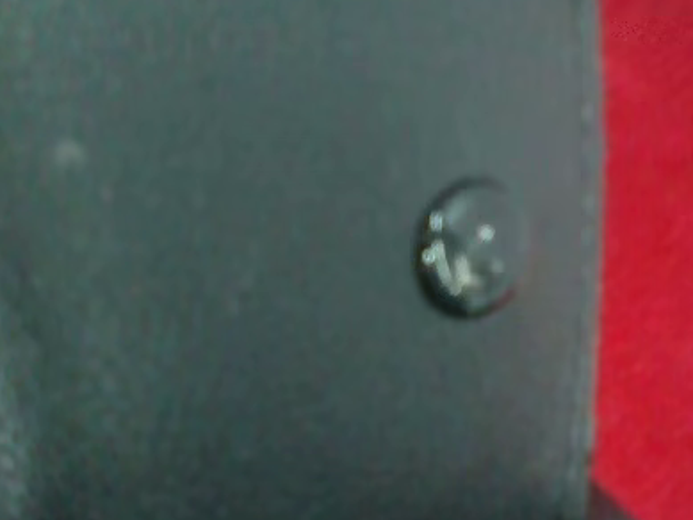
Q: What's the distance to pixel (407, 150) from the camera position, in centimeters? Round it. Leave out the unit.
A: 8
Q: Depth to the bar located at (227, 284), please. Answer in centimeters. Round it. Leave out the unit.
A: 8
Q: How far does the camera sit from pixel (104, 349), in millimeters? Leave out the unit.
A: 73
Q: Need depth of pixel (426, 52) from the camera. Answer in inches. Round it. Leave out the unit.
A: 3
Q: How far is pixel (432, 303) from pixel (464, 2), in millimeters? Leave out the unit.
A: 22
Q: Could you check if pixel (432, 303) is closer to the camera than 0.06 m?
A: No.
